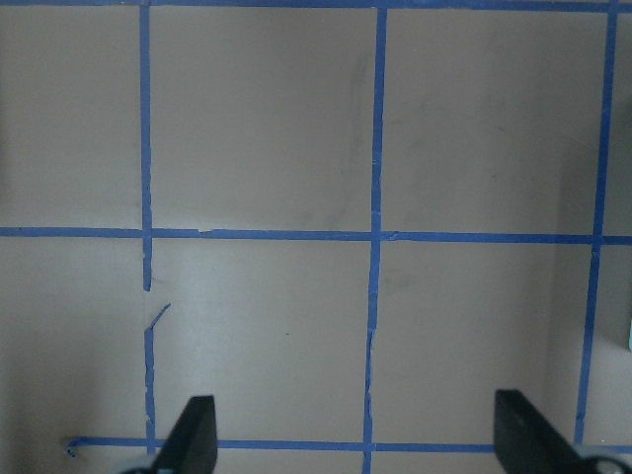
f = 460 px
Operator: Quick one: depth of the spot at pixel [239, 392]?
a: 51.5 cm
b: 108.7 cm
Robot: a
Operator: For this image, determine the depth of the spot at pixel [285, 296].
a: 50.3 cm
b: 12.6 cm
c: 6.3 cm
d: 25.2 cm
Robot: a
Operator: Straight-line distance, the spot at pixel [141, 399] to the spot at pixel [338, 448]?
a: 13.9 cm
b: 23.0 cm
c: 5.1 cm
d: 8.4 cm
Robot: b
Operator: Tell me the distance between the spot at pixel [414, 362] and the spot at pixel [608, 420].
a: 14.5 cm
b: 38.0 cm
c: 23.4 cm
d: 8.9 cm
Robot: c
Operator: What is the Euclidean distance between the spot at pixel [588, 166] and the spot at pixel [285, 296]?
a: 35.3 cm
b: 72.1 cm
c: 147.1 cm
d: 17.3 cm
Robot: a
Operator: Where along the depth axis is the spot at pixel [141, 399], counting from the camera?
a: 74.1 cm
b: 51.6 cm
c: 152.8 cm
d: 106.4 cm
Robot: b
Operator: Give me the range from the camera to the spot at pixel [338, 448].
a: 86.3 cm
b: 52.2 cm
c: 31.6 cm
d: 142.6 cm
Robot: b
